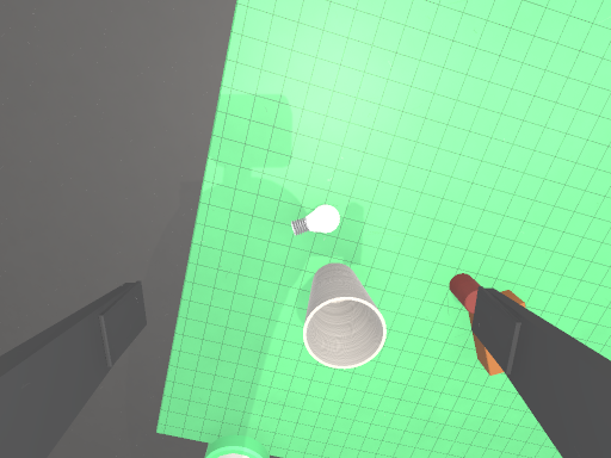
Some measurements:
(1) Camera distance of the spot at pixel (x=461, y=100)? Measure in mm. No need to be exact.
Solution: I'd estimate 349 millimetres.
(2) Give the depth of the spot at pixel (x=547, y=37) relative to the camera. Measure in mm. No need to be exact.
Solution: Depth: 333 millimetres.
(3) Find which of the cylinder at (x=464, y=290) and the spot at pixel (x=78, y=243) lies farther from the camera.
Solution: My answer is the spot at pixel (x=78, y=243).
